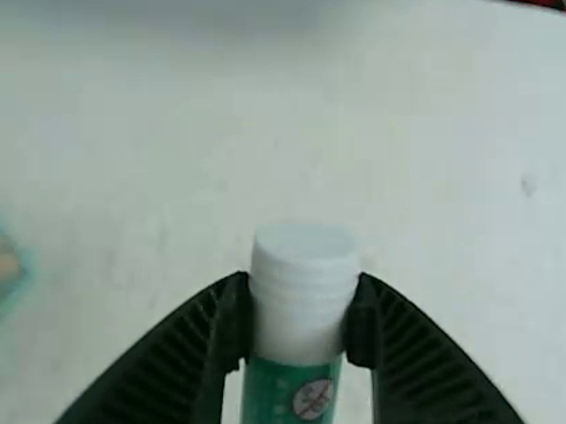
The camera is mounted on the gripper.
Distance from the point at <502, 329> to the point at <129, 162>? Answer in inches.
10.1 inches
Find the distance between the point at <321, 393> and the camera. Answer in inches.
5.5 inches
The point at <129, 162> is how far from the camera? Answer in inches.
15.7 inches
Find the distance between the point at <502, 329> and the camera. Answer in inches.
14.5 inches
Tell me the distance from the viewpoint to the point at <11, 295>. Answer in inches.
14.2 inches
